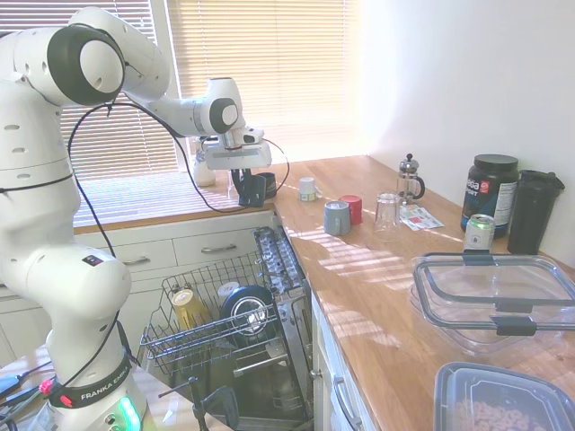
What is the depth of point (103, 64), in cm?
48.0
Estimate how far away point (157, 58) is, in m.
0.64
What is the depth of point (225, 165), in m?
1.03
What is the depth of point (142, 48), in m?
0.60
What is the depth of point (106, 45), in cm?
48.7
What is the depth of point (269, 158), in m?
0.99
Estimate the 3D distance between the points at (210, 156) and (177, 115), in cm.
18.4
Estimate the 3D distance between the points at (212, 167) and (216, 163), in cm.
1.8
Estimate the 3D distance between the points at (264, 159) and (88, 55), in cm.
56.6
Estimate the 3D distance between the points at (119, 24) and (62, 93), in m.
0.17
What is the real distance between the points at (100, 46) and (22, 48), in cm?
10.4
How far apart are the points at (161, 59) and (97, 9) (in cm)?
12.3
